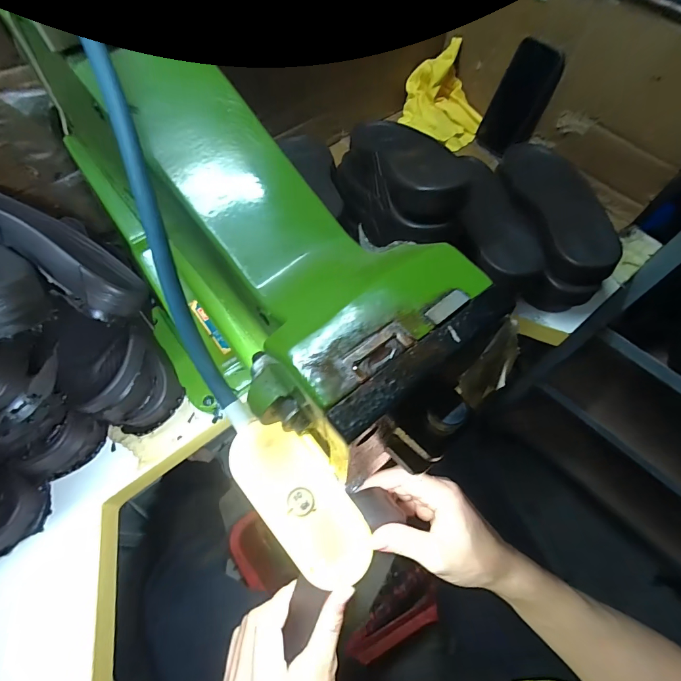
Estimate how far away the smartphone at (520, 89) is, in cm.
65.1
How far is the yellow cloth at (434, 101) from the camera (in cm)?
70.1
